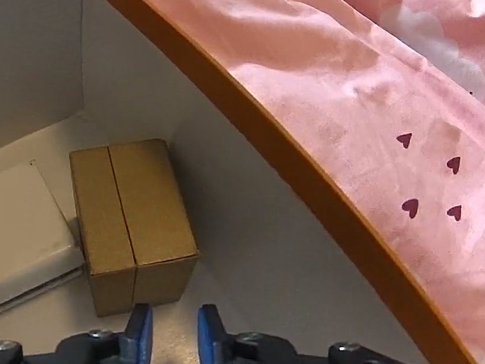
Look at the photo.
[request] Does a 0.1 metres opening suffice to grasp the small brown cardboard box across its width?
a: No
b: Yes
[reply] b: Yes
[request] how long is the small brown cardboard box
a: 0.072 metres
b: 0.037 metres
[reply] a: 0.072 metres
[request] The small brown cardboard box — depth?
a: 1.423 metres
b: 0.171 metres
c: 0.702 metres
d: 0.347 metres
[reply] b: 0.171 metres
